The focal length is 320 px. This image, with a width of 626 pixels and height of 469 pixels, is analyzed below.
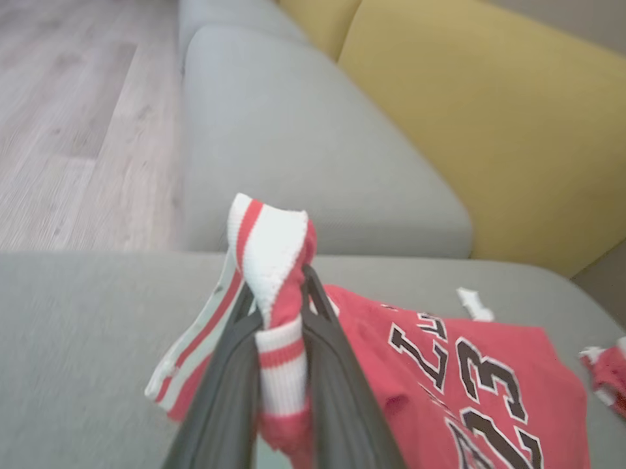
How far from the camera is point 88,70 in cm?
134.5

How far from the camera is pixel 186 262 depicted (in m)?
0.340

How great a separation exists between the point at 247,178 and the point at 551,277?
569 mm

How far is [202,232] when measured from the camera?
1.687ft

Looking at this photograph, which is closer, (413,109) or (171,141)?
(413,109)

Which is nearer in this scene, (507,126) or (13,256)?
(13,256)

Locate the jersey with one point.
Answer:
[463,384]

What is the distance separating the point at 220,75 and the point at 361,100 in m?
0.418

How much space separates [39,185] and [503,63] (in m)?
1.183

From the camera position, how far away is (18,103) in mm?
1017

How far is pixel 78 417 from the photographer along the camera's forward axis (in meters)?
0.191

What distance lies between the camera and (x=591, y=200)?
23.47 inches

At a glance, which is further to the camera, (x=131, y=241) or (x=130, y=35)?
(x=130, y=35)

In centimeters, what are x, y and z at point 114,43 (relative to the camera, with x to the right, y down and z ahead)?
(-108.8, -105.5, 165.3)

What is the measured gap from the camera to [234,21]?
127.8cm

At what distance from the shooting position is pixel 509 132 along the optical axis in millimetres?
693

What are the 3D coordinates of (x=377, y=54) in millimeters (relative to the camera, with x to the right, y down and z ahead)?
(221, -627, 1147)

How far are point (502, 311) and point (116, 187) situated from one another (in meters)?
0.972
